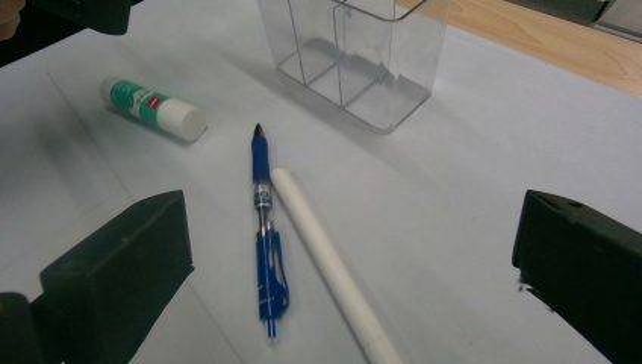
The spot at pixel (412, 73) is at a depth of 8.2 in.
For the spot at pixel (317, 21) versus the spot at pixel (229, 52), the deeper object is the spot at pixel (229, 52).
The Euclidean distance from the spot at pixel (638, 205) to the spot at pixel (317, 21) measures 8.6 in.
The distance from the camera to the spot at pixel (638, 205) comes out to 7.3 in.
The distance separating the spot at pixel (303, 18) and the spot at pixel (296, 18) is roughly 0.4 in.
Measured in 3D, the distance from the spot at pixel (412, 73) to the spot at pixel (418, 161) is 2.2 in.
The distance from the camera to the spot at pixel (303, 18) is 8.7 in.
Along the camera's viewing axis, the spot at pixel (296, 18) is 8.9 in out.
